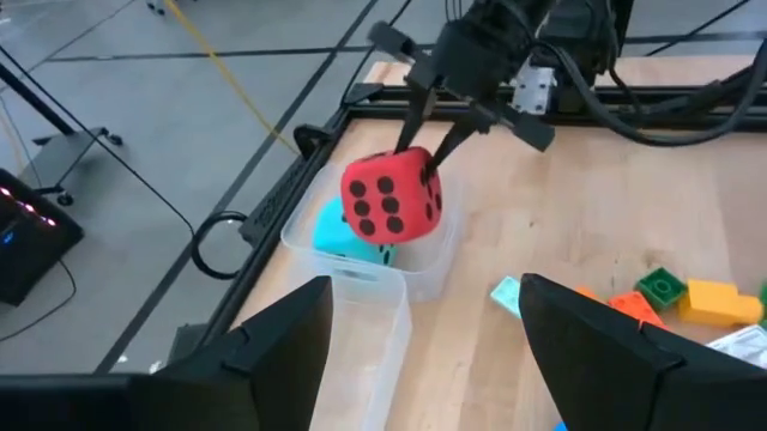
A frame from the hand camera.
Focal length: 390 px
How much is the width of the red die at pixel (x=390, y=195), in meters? Around 0.094 m across.
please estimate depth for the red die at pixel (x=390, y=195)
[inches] 13.5 in or so.
